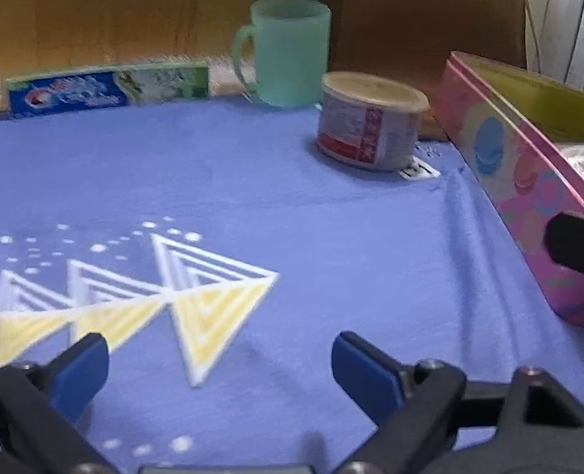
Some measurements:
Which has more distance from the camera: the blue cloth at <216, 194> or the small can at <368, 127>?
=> the small can
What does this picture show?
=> A robot gripper is over a table covered in patterned cloth, with a mug, a can, a long thin box and a pink patterned container on it.
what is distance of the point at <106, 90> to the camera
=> roughly 39.1 cm
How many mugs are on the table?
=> Just one.
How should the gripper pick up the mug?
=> Grip it gently by its handle or around its sides, keeping it upright.
